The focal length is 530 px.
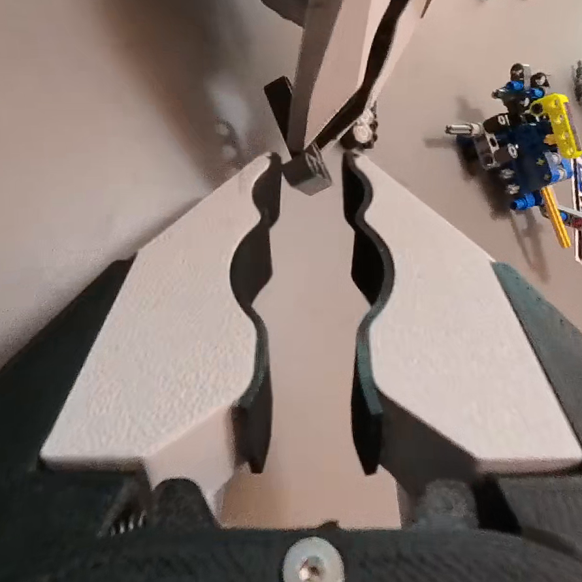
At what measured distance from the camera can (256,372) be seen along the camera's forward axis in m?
0.077

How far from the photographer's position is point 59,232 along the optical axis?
139 mm

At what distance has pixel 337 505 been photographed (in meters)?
0.173

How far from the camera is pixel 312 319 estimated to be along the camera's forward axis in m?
0.181

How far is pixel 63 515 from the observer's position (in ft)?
0.208

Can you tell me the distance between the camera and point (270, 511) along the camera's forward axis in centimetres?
16.0

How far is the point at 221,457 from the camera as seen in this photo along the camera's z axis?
0.252ft

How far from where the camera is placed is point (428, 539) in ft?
0.185

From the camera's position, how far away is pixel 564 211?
0.262 meters
